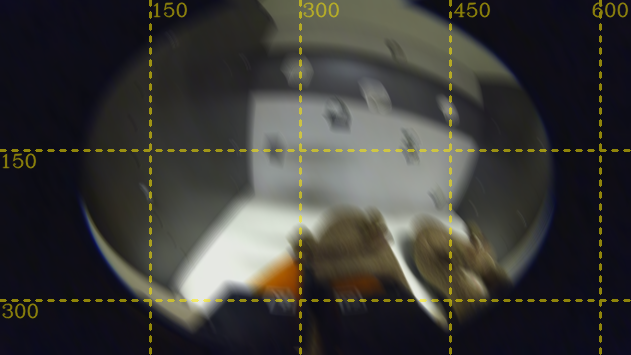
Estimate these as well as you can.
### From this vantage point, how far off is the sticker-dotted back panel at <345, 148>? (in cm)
About 28.3 cm from the camera.

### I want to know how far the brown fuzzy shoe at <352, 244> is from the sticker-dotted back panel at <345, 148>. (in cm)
That's roughly 21.1 cm.

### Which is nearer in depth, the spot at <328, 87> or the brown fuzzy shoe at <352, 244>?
The brown fuzzy shoe at <352, 244> is nearer.

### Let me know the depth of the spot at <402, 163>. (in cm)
About 28.8 cm from the camera.

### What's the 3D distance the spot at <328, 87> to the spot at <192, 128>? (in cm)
About 21.8 cm.

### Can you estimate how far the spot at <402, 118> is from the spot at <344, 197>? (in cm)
That's roughly 22.4 cm.

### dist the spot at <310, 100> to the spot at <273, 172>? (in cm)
Somewhere around 17.8 cm.

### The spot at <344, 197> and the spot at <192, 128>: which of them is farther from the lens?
Looks like the spot at <344, 197>.

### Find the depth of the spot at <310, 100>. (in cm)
24.0 cm from the camera.

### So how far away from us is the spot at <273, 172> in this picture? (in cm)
It's about 32.0 cm away.

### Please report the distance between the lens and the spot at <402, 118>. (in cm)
The depth is 23.9 cm.

